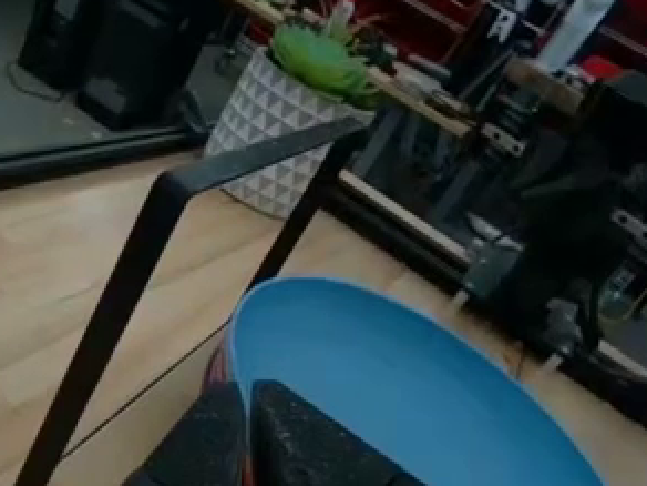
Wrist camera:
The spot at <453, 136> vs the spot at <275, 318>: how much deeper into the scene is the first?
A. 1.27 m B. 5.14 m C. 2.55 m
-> C
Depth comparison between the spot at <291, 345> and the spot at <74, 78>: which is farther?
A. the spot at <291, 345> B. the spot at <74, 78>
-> B
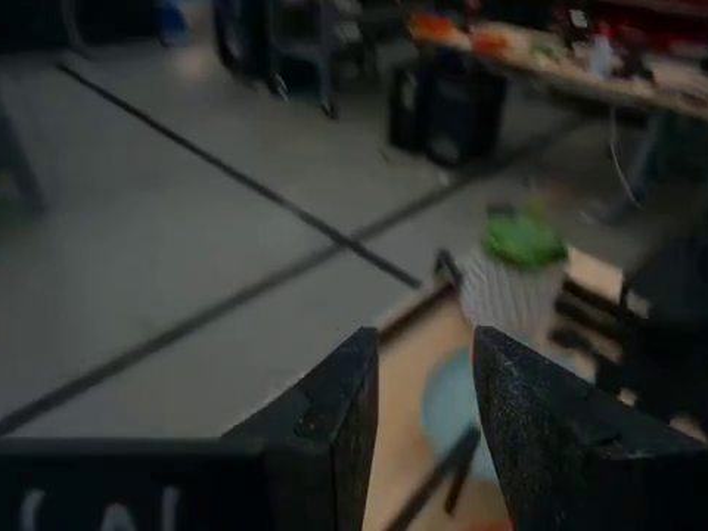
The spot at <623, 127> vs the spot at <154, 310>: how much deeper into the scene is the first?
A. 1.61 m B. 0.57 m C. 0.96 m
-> A
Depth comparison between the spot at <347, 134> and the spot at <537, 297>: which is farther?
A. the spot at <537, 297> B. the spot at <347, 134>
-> B
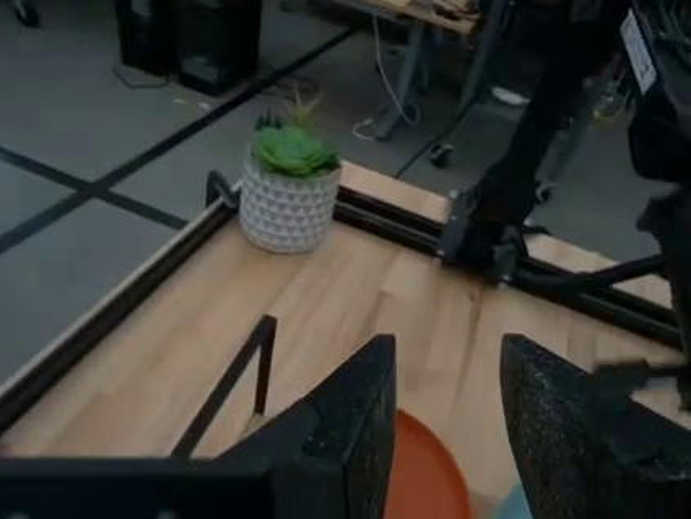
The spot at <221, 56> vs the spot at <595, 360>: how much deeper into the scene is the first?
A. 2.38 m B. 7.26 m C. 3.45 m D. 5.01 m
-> A
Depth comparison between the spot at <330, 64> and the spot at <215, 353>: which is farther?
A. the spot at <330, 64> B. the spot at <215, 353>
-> A
